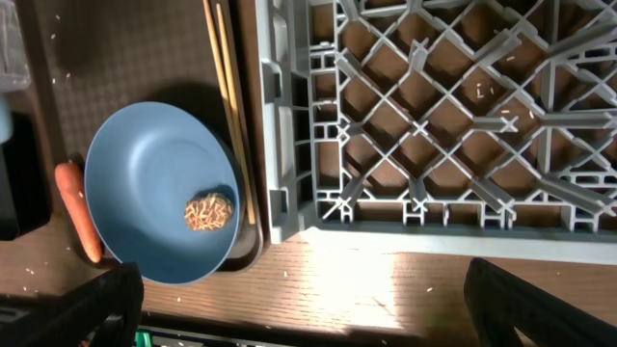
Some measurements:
[request] Going 490 mm along the direction the fingers point: short of the small brown wrinkled food chunk at (208, 211) still?
[reply] No.
[request] Is the small brown wrinkled food chunk at (208, 211) on the left or right of the gripper as seen in the photo?
[reply] left
